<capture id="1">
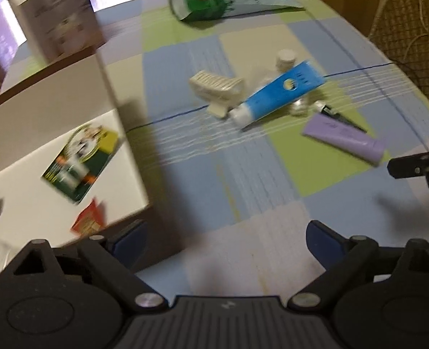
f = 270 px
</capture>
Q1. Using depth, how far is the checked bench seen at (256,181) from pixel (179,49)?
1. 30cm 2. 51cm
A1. 1. 30cm

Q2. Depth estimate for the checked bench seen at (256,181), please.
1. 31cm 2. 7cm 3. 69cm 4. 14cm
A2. 1. 31cm

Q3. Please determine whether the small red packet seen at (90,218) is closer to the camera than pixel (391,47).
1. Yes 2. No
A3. 1. Yes

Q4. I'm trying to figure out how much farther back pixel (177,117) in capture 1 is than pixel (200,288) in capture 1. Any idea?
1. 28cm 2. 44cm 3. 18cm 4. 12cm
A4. 4. 12cm

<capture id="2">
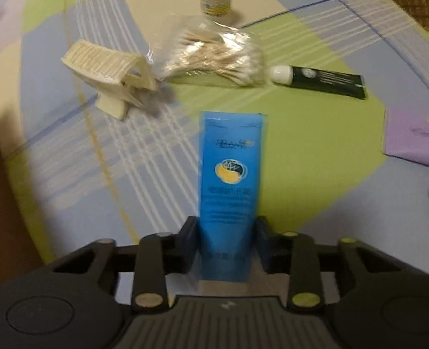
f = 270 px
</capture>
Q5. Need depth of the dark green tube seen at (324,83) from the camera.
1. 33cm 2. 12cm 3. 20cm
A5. 3. 20cm

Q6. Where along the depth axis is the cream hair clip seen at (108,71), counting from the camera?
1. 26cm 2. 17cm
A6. 2. 17cm

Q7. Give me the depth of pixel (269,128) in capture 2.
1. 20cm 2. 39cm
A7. 1. 20cm

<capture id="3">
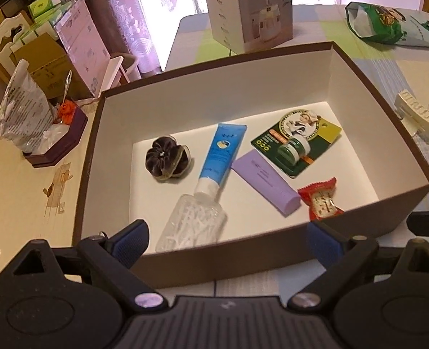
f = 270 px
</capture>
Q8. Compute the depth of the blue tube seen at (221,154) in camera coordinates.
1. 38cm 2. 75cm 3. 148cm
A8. 1. 38cm

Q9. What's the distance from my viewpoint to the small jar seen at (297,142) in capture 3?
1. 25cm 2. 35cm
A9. 2. 35cm

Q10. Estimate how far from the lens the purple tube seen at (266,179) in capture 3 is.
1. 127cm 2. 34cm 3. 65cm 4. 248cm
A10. 2. 34cm

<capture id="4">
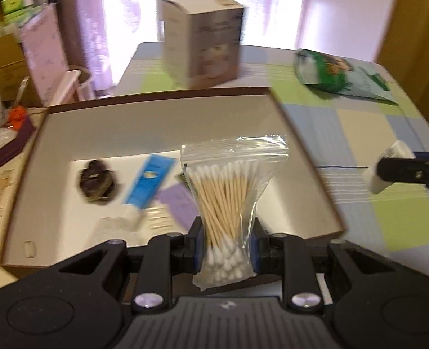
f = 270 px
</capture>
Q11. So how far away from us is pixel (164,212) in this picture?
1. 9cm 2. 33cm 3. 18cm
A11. 2. 33cm

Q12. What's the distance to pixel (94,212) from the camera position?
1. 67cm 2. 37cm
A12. 2. 37cm

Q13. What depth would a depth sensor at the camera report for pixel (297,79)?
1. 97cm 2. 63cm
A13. 2. 63cm

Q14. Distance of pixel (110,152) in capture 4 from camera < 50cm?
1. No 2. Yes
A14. 2. Yes

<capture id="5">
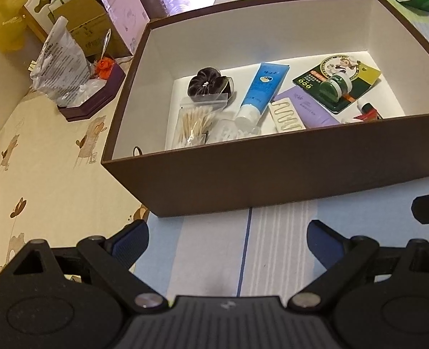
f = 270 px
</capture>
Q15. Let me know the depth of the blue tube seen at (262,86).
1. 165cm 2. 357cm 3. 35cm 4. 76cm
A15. 3. 35cm

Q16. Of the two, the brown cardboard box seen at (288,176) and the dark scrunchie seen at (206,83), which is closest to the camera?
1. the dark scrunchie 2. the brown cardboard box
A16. 2. the brown cardboard box

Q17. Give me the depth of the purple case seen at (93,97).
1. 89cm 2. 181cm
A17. 1. 89cm

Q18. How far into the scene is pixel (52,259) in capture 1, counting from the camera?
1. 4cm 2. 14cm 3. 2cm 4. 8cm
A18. 4. 8cm

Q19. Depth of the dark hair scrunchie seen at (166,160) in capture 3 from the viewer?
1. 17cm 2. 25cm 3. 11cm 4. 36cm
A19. 4. 36cm

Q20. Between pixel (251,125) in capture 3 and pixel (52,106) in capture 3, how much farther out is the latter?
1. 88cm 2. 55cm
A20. 2. 55cm

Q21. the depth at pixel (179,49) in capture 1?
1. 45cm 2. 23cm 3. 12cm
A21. 1. 45cm

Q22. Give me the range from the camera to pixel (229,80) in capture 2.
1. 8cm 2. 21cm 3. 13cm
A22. 2. 21cm

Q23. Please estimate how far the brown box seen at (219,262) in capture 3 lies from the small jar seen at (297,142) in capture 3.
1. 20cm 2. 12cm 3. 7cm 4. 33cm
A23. 1. 20cm

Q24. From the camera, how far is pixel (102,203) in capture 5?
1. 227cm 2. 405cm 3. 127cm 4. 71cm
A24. 4. 71cm

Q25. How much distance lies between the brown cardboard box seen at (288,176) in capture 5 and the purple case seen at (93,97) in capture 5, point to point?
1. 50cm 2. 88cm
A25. 2. 88cm

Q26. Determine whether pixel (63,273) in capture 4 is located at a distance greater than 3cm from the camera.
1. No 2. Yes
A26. 2. Yes

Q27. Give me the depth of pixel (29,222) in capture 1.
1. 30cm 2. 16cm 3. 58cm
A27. 1. 30cm

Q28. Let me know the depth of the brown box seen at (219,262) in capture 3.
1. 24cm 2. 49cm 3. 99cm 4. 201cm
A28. 1. 24cm

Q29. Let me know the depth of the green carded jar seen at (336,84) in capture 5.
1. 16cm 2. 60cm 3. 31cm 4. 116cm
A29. 3. 31cm

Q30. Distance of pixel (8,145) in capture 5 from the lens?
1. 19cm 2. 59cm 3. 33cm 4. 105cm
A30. 4. 105cm

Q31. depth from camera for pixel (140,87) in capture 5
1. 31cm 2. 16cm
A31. 1. 31cm

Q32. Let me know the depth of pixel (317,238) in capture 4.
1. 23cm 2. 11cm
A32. 1. 23cm

